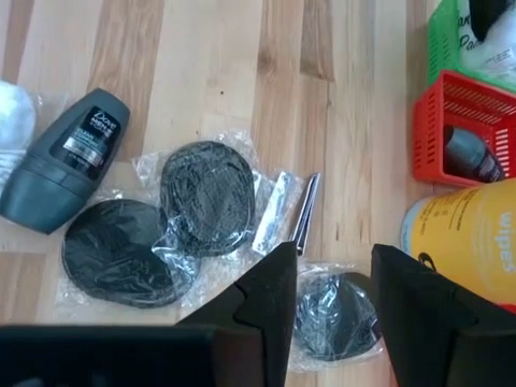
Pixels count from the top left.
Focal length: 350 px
How far back from the lens is the grey deodorant at [66, 156]? Estimated at 22.4cm.
What is the real-world size of the grey deodorant at [66, 156] at its longest? I'd say 10.8cm.
